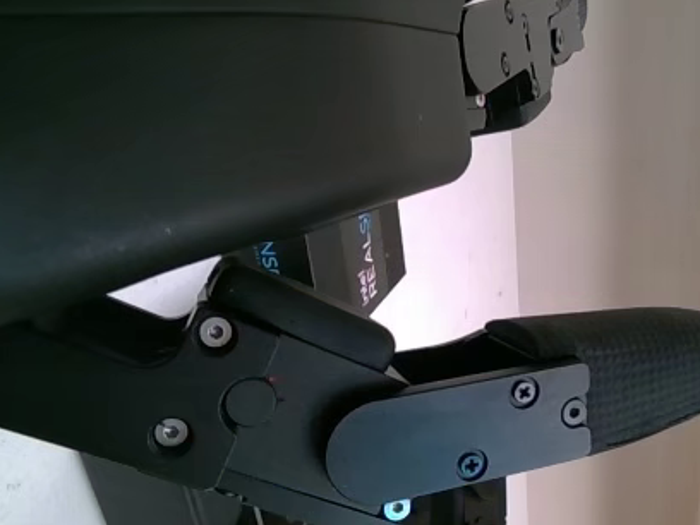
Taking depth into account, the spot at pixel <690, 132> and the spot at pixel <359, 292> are 14 in apart.
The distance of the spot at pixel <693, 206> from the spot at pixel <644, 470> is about 10 in.
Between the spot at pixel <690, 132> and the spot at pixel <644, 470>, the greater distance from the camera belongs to the spot at pixel <644, 470>.
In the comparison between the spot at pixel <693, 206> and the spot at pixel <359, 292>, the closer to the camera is the spot at pixel <359, 292>.
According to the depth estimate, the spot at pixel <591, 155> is 20 in from the camera.
